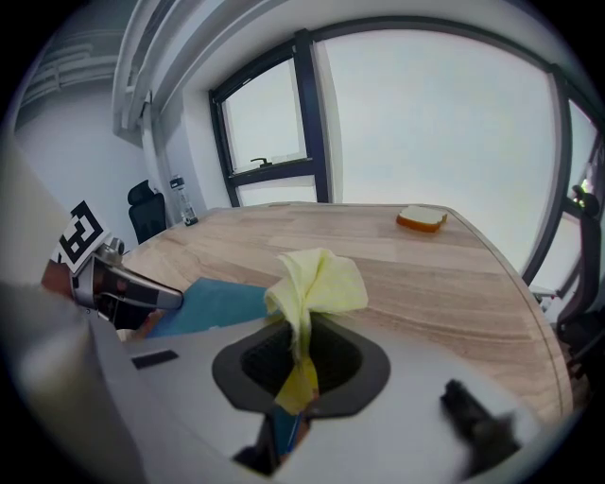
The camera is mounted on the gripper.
1. Give me the depth of pixel (318,243). Tell me briefly.
Pixel (318,243) appears at a camera distance of 278 millimetres.
2. Need the closer of the blue cover near (212,303) and pixel (197,260) to the camera. Use a full sentence.
Depth-wise, of the blue cover near (212,303) and pixel (197,260), the nearer is the blue cover near (212,303).
3. What's the spatial distance between pixel (197,260) and the blue cover near (212,303)? Use a full sentence.
The distance of pixel (197,260) from the blue cover near (212,303) is about 188 millimetres.
4. What is the direct line distance between pixel (282,188) and pixel (299,310)? Tell me briefly.
The estimated distance from pixel (299,310) to pixel (282,188) is 1055 millimetres.
5. Is it the case that pixel (282,188) lies farther from the camera than pixel (299,310)?
Yep
6. How far into the scene is pixel (359,195), counting from the camera? Use a full sentence.
Relative to the camera, pixel (359,195) sits at a depth of 826 millimetres.
7. So which is further, pixel (315,120) or pixel (223,175)? Use a full sentence.
Ranking pixel (315,120) and pixel (223,175) by depth, the farther comes out as pixel (223,175).
